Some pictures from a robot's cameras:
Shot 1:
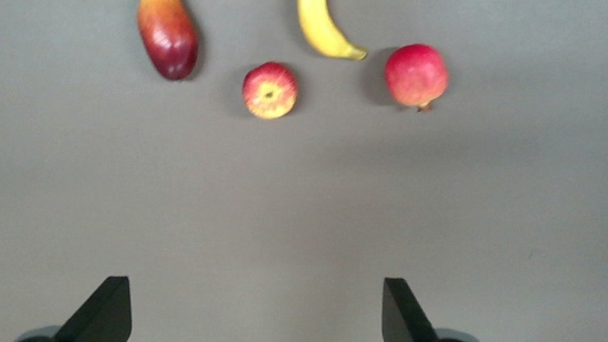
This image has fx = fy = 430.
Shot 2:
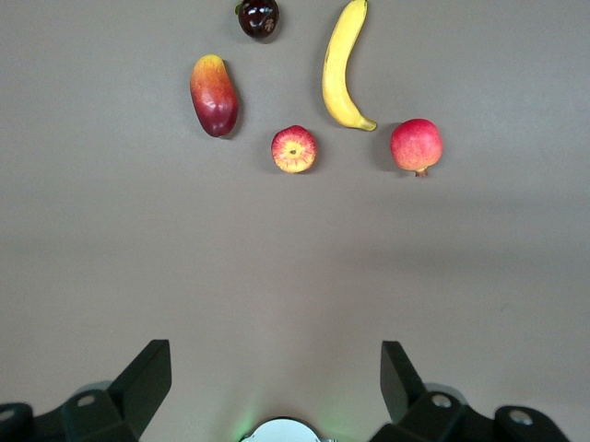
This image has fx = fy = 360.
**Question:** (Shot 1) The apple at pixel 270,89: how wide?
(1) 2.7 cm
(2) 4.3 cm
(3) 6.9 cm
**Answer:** (3) 6.9 cm

